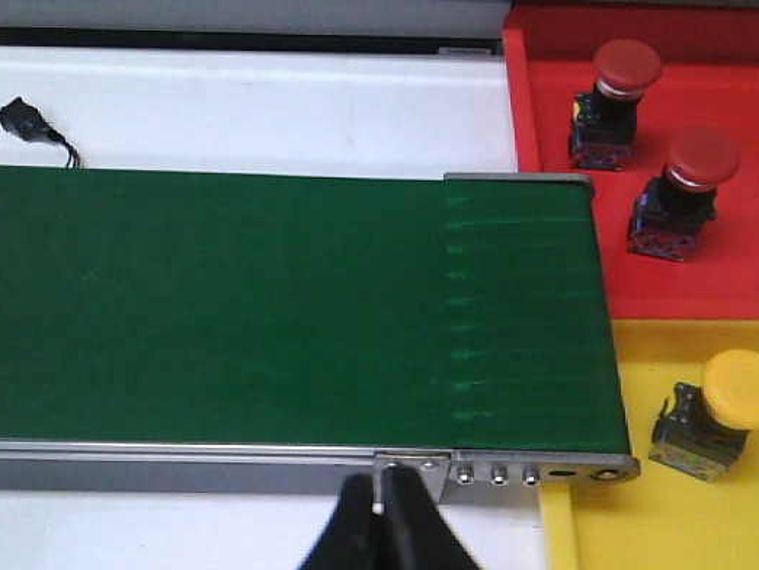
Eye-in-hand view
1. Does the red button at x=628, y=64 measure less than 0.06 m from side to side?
yes
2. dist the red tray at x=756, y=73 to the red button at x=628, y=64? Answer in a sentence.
I'd say 0.166 m.
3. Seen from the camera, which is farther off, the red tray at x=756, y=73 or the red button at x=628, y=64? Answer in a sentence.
That's the red tray.
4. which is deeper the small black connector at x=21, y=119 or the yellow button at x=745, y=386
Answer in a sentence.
The small black connector is the more distant one.
